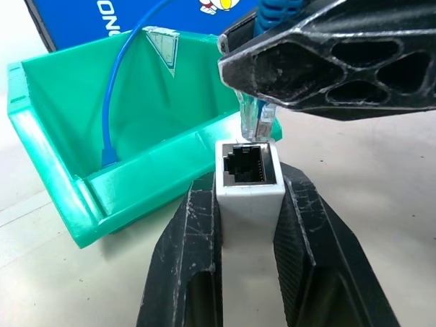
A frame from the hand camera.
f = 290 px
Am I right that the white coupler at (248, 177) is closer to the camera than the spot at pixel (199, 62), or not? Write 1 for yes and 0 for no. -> 1
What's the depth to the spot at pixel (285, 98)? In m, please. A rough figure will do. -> I'd say 0.06 m.
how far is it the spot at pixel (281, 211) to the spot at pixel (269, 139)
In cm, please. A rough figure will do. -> Somewhere around 2 cm.
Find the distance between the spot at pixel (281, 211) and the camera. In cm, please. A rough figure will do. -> Maybe 8 cm.
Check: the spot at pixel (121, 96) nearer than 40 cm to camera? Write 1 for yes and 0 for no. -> 1
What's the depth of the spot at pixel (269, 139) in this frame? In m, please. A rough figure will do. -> Maybe 0.08 m.
